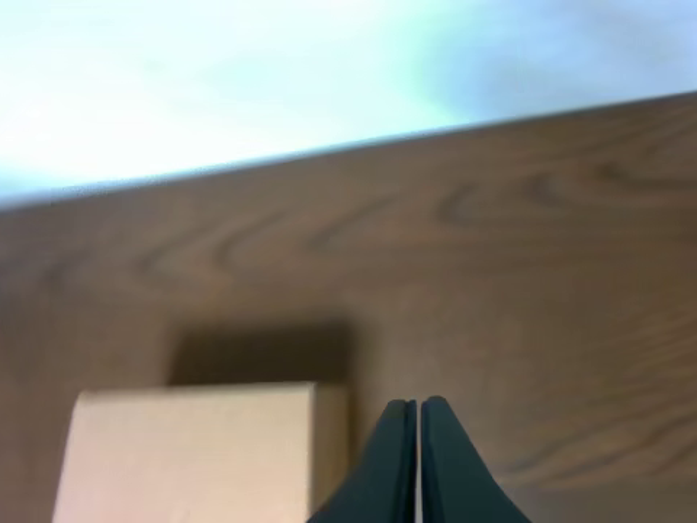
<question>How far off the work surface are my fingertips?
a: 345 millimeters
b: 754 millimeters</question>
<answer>a</answer>
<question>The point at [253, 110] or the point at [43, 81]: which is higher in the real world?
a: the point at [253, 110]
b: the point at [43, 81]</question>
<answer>b</answer>
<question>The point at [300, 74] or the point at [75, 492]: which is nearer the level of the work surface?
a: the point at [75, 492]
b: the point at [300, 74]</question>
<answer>a</answer>
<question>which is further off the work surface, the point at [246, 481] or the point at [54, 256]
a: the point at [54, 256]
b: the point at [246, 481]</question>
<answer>b</answer>
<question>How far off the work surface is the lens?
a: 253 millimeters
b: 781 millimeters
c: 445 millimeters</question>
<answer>c</answer>
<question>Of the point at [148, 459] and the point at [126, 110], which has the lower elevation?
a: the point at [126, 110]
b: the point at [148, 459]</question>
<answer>b</answer>
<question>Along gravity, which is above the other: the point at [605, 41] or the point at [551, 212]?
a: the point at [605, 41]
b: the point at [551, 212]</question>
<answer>a</answer>
